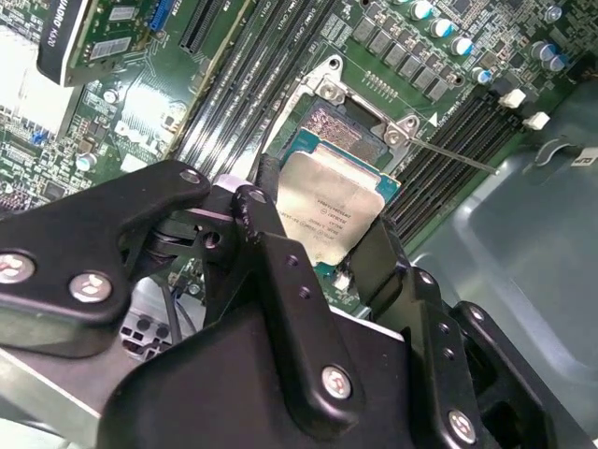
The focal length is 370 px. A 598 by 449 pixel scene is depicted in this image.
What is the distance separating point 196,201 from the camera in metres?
0.101

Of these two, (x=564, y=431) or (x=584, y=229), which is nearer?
(x=564, y=431)

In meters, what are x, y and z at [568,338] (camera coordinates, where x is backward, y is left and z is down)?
(-0.150, -0.111, 0.047)

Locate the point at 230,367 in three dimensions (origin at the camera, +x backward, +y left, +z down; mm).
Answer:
(-62, 11, 24)

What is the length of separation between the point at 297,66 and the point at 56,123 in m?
0.140

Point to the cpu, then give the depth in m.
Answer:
[332,210], 0.145 m

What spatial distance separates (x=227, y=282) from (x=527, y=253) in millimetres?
161

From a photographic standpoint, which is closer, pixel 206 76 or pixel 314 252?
pixel 314 252

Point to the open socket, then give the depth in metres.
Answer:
(327, 126), 0.212 metres

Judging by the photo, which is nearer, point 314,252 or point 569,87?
point 314,252

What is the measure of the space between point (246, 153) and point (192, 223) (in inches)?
5.09

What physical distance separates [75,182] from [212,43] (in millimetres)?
125

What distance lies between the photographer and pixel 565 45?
0.642ft

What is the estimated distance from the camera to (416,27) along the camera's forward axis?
0.627 ft

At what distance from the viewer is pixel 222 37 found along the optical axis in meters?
0.192

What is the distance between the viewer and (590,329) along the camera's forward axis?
0.475 feet

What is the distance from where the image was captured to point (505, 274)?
0.627 ft

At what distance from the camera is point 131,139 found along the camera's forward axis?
0.219 metres

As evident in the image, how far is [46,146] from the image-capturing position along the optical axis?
221 millimetres
